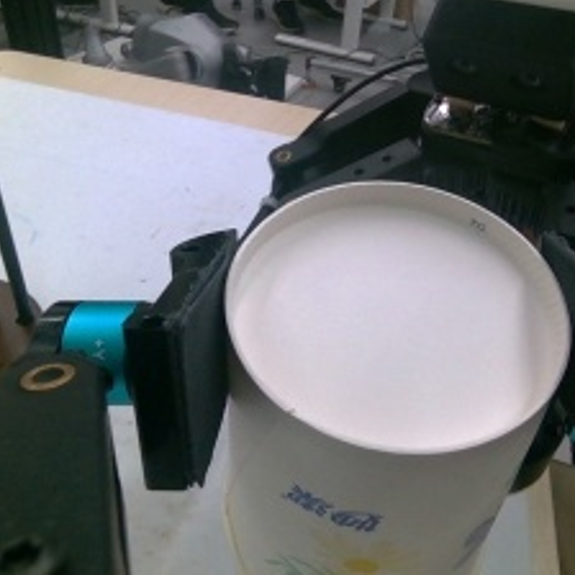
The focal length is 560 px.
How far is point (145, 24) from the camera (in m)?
1.908
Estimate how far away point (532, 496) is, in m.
0.251
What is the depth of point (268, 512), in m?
0.093
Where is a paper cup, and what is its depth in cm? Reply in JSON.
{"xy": [399, 324], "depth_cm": 9.1}
